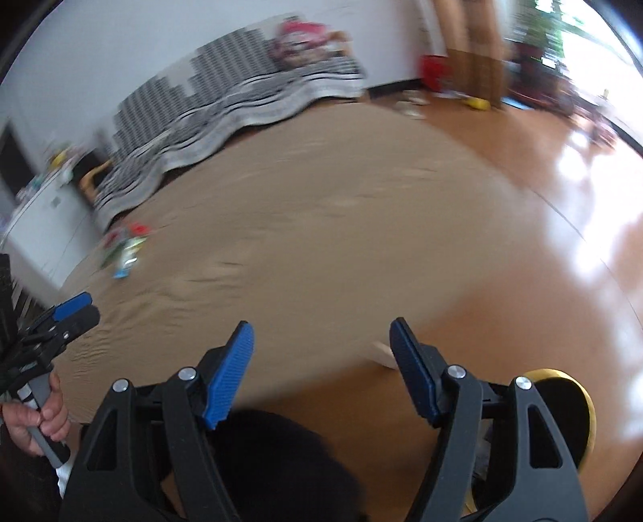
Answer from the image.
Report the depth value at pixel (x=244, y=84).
I'd estimate 116.6 centimetres.
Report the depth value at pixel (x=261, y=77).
I'd estimate 117.0 centimetres.
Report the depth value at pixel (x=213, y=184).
I'd estimate 39.0 centimetres.
